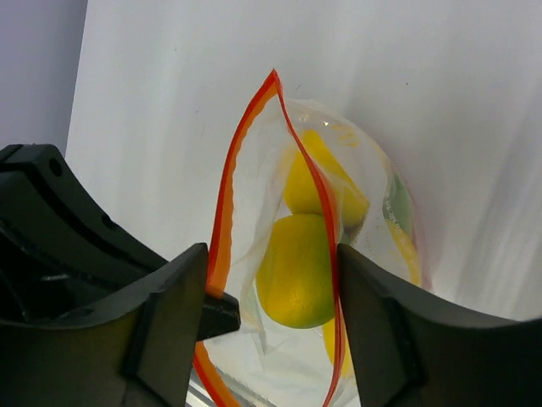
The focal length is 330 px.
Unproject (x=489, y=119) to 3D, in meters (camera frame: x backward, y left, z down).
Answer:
(-0.304, -0.199, -0.081)

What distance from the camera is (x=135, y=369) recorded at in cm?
7.2

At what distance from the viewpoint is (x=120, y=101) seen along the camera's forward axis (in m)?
0.556

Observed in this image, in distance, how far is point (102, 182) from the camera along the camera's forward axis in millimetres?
583

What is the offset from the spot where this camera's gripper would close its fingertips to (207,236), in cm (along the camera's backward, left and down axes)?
(-32.0, 9.2, 2.2)

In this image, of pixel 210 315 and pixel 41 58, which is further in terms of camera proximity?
pixel 41 58

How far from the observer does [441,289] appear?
32.5 centimetres

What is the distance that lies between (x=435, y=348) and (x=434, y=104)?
32.4 cm

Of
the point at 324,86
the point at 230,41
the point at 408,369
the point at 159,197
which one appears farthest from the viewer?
the point at 159,197

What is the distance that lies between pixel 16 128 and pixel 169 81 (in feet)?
1.101

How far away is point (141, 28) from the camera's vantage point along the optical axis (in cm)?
52.9

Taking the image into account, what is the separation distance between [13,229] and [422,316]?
0.393 ft

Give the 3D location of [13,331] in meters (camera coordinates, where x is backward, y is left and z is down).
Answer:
(-0.042, 0.034, 0.016)

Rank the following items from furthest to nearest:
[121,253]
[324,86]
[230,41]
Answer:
[230,41]
[324,86]
[121,253]

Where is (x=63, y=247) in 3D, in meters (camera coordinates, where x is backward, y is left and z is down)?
(-0.120, 0.077, 0.015)

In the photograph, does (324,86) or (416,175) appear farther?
(324,86)

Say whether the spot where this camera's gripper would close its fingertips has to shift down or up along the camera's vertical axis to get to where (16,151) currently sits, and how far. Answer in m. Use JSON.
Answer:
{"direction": "up", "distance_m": 0.041}

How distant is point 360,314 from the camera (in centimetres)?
10.8

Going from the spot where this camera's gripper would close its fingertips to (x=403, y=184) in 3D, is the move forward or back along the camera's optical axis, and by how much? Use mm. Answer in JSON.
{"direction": "forward", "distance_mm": 191}

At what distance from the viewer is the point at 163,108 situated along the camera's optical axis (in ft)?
1.662

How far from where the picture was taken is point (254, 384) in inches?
17.15

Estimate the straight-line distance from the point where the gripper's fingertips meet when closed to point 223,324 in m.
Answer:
0.050

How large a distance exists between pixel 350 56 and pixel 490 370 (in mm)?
375

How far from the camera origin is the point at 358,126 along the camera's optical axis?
361 millimetres

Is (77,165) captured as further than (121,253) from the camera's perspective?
Yes

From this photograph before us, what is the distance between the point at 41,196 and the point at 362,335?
0.418ft

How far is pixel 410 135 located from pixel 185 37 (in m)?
0.353
